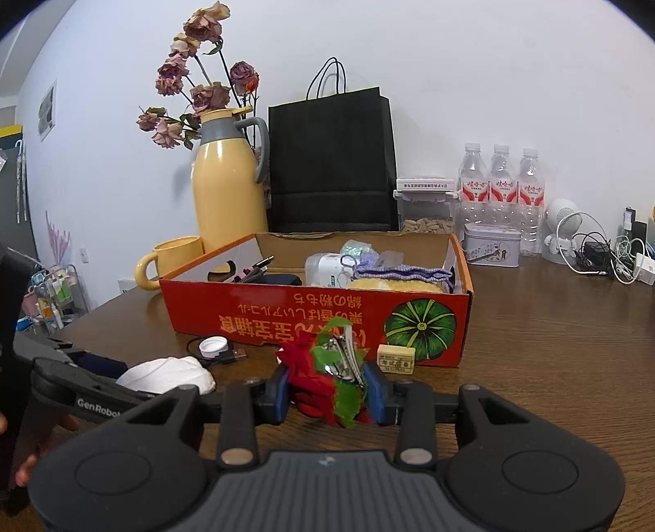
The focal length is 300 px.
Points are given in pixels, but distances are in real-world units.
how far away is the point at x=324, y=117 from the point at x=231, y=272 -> Around 35.3 centimetres
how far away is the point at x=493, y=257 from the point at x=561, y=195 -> Around 25.7 centimetres
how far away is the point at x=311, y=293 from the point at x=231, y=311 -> Around 9.2 centimetres
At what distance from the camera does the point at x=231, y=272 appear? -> Around 45.0 centimetres
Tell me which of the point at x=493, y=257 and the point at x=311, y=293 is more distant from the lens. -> The point at x=493, y=257
